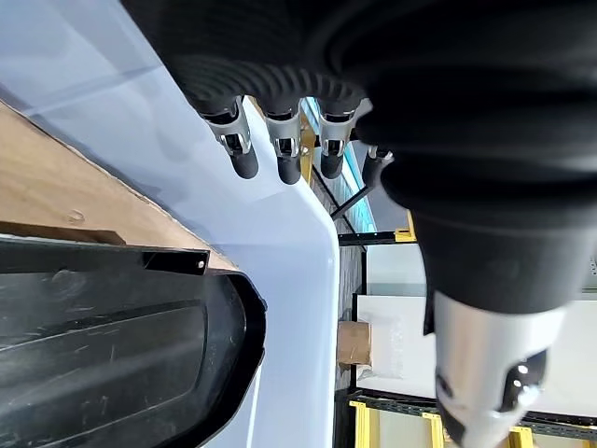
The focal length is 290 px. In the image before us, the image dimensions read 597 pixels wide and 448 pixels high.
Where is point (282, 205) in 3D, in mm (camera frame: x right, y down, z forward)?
(-24, -36, 300)

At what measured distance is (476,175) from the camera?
0.05 m

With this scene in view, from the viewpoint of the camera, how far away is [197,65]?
0.08 meters

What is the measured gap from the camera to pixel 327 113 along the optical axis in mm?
137

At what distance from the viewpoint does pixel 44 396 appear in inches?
5.29

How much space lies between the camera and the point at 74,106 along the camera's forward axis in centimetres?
18.1

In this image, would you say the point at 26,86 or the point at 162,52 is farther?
the point at 26,86

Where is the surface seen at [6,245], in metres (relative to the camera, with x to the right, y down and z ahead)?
(-0.136, 0.002, 0.132)

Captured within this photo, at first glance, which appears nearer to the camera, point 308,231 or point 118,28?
point 118,28

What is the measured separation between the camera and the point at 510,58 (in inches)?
1.69

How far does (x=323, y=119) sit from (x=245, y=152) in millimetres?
43

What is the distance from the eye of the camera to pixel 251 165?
166 mm

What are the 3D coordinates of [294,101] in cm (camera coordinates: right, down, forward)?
(-0.4, -5.3, 11.2)

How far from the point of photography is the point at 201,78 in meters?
0.09

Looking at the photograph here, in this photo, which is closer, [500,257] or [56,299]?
[500,257]

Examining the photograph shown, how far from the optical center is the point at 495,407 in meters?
0.07

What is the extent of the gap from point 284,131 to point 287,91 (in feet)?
0.20

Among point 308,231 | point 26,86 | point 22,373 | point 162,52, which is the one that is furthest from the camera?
point 308,231

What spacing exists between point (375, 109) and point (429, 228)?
0.092 feet

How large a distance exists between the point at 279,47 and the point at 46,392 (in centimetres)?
17.7

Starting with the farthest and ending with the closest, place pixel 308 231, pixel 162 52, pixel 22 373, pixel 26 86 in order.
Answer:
pixel 308 231 → pixel 26 86 → pixel 22 373 → pixel 162 52

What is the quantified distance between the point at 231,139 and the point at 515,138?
11.8 cm
